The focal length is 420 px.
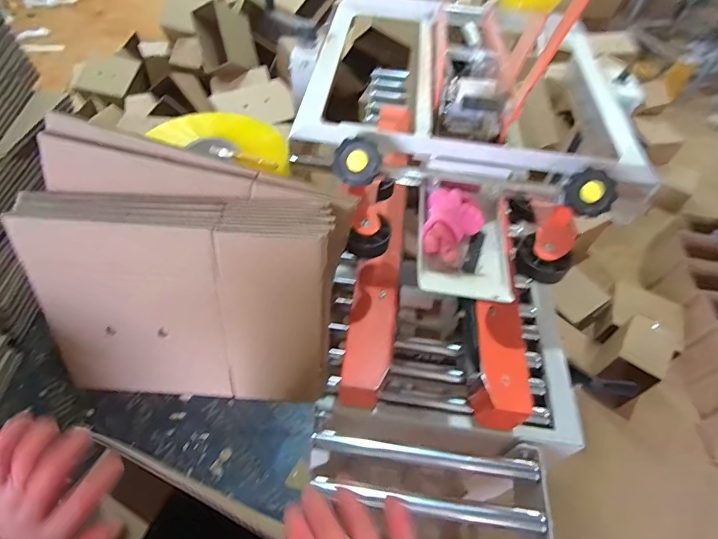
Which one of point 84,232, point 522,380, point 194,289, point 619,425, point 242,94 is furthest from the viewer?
point 619,425

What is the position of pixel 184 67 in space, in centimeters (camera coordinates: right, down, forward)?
(-91.9, -105.9, 219.4)

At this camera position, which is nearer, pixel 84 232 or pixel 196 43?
pixel 84 232

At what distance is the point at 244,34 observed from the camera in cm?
210.1

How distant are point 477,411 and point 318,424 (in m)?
0.28

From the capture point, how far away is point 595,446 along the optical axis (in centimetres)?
242.1

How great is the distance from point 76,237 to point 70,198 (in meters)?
0.07

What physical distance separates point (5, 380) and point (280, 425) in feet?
1.55

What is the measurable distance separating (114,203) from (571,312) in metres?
2.02

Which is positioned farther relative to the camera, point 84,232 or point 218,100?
point 218,100

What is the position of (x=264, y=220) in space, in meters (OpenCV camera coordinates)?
(-0.124, -0.064, 0.551)

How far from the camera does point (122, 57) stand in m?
2.29

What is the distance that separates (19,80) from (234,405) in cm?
75.9

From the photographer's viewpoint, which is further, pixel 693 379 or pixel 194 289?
pixel 693 379

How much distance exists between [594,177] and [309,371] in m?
0.49

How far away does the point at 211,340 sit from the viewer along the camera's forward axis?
644mm

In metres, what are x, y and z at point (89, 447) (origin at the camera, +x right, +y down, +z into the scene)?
(-0.207, 0.137, 0.321)

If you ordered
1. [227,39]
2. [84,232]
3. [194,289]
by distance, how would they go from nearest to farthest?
1. [84,232]
2. [194,289]
3. [227,39]

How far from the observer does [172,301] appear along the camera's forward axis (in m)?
0.60

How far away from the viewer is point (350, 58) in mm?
1794

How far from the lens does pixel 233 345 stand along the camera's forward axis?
64.6 centimetres

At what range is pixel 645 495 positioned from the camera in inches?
87.01

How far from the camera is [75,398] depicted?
70.0cm
